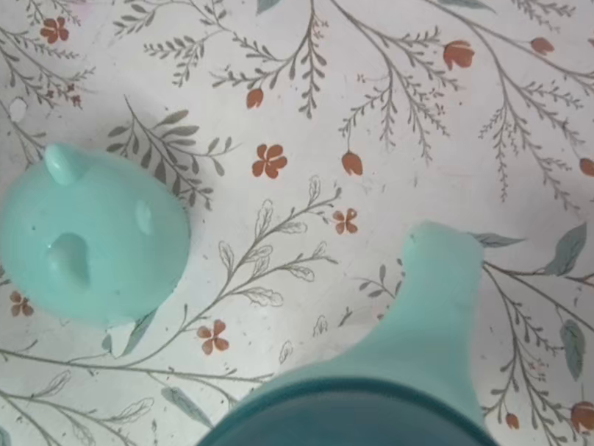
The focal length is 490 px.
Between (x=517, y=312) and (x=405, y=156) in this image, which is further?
(x=405, y=156)

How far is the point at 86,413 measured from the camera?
220 mm

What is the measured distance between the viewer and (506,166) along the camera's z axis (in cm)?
22.5

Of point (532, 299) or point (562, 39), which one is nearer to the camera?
point (532, 299)

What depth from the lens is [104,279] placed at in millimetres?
193

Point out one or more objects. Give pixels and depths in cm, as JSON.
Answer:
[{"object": "cap", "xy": [92, 240], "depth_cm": 18.8}]

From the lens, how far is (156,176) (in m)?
0.244

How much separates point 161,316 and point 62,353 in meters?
0.045

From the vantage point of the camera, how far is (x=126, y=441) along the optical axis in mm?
215

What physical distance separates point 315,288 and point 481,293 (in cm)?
7.4

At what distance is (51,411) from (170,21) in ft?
0.592

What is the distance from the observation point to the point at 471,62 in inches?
9.45

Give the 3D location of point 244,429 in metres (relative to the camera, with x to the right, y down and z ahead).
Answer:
(-0.008, 0.030, 0.076)

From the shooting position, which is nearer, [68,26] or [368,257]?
[368,257]

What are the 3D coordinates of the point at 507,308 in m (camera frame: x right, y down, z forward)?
(0.094, 0.036, 0.209)

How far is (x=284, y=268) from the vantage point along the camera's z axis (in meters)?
0.225

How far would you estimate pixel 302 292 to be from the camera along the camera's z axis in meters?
0.222

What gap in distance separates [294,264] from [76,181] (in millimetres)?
92
